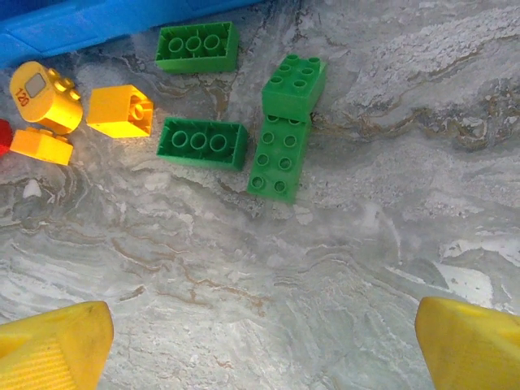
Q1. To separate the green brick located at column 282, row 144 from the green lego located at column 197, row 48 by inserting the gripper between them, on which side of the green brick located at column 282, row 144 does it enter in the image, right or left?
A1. left

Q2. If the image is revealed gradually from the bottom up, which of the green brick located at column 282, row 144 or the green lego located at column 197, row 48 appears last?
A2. the green lego

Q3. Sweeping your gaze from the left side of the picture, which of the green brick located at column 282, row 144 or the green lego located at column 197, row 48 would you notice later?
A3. the green brick

